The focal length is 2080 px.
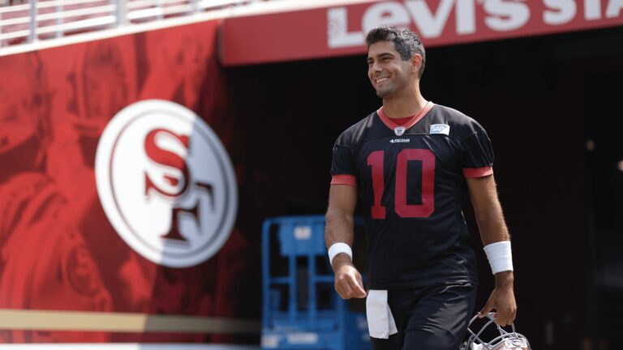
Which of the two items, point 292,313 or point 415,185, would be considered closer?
point 415,185

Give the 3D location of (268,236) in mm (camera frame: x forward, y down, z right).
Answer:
(21484, 640, -439)

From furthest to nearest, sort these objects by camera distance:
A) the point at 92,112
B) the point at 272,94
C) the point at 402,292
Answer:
the point at 272,94 → the point at 92,112 → the point at 402,292

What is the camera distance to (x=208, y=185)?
2077 centimetres

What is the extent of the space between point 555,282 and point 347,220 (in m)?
18.7

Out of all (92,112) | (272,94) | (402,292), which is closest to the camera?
(402,292)

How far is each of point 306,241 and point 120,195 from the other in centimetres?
281

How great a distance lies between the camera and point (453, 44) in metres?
20.1

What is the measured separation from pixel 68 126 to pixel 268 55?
13.9 ft

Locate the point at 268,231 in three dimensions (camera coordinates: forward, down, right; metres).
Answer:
(21.44, 0.58, -0.44)

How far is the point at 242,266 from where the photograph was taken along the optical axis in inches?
868

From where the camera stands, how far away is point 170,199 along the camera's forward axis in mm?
19469

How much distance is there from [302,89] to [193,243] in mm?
5439

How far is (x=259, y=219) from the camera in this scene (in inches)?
902

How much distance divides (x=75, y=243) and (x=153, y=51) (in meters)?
2.87

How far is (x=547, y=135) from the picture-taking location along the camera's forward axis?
1056 inches

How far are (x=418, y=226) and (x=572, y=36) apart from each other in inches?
570

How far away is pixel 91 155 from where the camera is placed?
57.9 ft

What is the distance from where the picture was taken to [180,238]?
19.8m

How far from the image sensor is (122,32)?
1864cm

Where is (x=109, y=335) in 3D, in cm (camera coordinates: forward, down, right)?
(1778, 137, -172)

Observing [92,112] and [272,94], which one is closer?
[92,112]

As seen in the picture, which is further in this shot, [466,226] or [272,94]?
[272,94]
